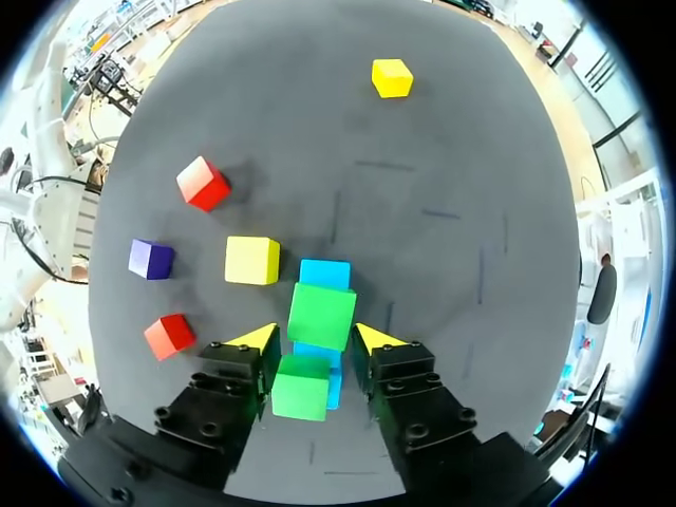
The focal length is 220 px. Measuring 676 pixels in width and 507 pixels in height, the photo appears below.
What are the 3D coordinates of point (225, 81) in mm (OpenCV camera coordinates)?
(-117, -197, 194)

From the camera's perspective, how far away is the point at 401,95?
0.175 m

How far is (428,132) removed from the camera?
0.563 feet

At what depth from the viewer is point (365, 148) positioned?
0.173 meters

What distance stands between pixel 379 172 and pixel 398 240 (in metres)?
0.056

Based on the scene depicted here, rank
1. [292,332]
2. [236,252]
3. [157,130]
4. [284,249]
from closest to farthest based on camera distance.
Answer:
[292,332] < [236,252] < [284,249] < [157,130]

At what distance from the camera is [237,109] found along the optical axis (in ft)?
0.611

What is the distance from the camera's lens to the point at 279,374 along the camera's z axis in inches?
3.92

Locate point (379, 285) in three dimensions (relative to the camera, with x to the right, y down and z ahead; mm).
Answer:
(41, 29, 159)

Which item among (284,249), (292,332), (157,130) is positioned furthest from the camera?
(157,130)

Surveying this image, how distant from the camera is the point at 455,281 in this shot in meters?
0.156

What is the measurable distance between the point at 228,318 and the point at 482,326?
0.215m

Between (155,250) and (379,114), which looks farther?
(379,114)

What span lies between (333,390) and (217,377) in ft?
0.284

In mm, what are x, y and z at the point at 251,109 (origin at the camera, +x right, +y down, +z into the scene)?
(-72, -137, 185)

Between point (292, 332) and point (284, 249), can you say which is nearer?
point (292, 332)

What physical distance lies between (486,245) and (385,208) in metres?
0.099

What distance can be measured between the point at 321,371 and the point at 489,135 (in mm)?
266

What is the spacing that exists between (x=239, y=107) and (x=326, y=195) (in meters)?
0.139

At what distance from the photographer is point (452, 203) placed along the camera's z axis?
0.163m

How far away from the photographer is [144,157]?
18.9 cm

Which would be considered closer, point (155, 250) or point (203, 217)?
point (155, 250)

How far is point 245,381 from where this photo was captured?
6.5 centimetres
